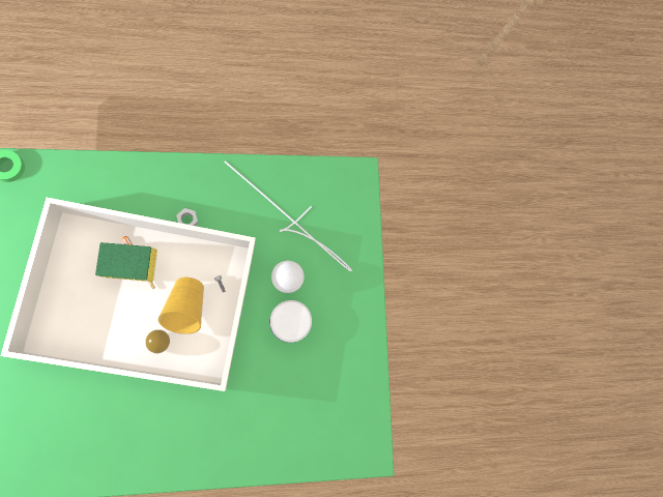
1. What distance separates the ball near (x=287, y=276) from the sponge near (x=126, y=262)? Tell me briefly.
Best guess: 31.1 cm.
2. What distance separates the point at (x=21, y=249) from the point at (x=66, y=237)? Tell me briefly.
Best guess: 8.7 cm.
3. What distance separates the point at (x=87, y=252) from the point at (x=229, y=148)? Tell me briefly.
Best guess: 92.2 cm.
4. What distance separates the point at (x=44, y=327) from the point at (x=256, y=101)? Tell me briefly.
Best guess: 118.5 cm.
